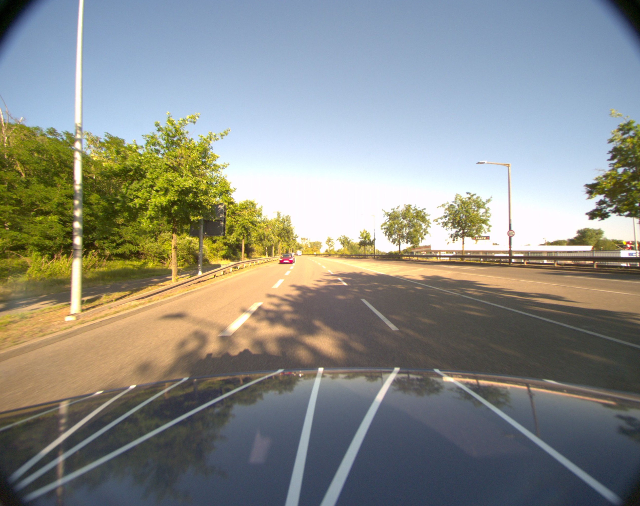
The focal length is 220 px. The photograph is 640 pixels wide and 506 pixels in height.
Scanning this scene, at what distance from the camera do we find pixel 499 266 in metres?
18.6

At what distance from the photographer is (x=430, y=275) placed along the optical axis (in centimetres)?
1367

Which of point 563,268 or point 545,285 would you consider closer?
point 545,285

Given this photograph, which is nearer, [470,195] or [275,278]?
[275,278]

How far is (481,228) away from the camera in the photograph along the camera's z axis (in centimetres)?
2112

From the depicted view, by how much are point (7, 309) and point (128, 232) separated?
39.8 ft

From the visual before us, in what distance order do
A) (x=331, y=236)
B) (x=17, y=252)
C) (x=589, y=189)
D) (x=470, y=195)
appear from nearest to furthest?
(x=589, y=189)
(x=17, y=252)
(x=470, y=195)
(x=331, y=236)

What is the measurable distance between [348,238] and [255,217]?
41964 mm

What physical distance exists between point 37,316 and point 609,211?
25.6 metres

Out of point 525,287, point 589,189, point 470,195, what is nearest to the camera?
point 525,287

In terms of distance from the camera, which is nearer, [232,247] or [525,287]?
[525,287]

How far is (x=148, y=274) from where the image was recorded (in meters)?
15.0

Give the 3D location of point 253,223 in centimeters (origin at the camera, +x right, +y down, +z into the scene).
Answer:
(-663, -311, 2216)

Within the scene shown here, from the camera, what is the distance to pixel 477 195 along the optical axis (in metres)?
22.0

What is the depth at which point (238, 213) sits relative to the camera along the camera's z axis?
21.9 m

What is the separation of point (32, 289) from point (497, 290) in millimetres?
18300

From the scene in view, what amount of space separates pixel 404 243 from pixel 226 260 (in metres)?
28.4

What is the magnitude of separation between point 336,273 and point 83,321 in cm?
1327

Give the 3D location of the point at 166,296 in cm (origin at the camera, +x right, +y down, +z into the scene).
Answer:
(-576, 154, 838)

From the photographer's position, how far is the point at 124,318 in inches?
229

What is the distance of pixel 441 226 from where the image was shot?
2439 centimetres

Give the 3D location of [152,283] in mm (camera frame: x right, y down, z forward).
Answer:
(-8771, 1469, 11714)

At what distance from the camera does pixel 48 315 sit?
6.06m
